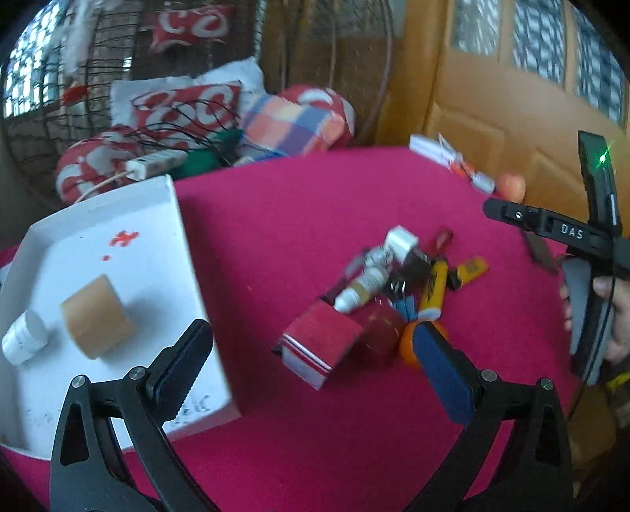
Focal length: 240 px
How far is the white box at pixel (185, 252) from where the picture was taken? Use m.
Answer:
Roughly 0.17 m from the viewpoint.
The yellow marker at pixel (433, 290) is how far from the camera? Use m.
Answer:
The camera is 0.20 m from the yellow marker at pixel (433, 290).
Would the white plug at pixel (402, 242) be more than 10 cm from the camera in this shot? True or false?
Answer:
True
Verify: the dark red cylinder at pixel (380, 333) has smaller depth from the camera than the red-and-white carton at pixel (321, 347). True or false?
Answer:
False
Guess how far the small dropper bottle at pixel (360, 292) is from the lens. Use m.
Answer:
Roughly 0.19 m from the viewpoint.
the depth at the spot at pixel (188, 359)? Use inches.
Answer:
Estimated at 3 in.
